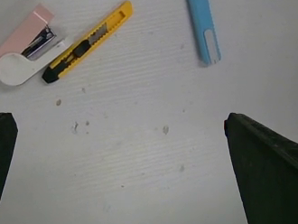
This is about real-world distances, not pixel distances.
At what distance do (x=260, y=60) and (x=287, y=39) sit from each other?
41 mm

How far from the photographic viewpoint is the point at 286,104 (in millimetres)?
401

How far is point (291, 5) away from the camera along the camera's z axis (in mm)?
379

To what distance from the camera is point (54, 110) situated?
1.017 ft

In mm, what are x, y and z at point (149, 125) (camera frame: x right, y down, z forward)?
(0, 12, 346)

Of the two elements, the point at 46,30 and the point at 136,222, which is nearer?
the point at 46,30

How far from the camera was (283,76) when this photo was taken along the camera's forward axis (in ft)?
1.290

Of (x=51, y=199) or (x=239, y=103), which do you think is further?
(x=239, y=103)

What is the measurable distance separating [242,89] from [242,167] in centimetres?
25.3

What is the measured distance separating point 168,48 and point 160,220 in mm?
173

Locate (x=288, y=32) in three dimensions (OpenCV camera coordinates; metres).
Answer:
(0.152, -0.087, 0.385)

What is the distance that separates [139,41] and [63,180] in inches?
5.75

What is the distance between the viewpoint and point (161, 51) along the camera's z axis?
13.22 inches

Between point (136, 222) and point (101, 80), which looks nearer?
point (101, 80)

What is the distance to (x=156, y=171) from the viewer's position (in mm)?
359

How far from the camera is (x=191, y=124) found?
362 mm

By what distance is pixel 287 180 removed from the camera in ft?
0.314
